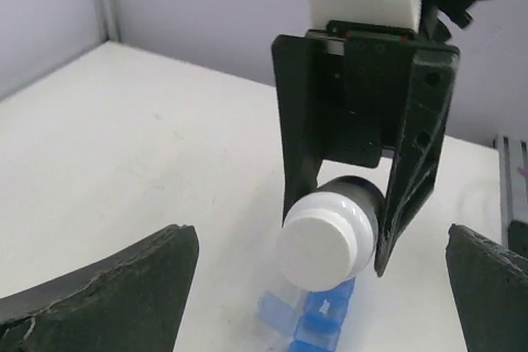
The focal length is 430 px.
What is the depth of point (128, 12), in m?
0.781
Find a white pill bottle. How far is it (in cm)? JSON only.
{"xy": [326, 244], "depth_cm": 20.9}
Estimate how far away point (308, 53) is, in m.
0.234
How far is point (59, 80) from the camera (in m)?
0.656
